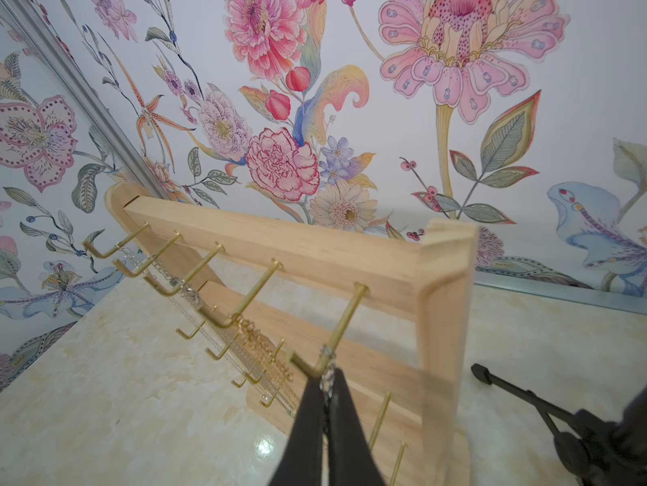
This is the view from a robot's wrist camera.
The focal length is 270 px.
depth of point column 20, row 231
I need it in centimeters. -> That's 53.7 centimeters.
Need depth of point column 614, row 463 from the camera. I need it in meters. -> Approximately 0.171 meters.
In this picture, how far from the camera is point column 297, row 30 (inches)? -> Around 11.9 inches.
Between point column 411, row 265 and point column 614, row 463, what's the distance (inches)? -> Looks like 8.6 inches.
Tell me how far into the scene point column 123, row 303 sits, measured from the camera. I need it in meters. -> 0.584 meters from the camera.
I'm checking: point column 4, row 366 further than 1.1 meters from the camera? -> Nope.
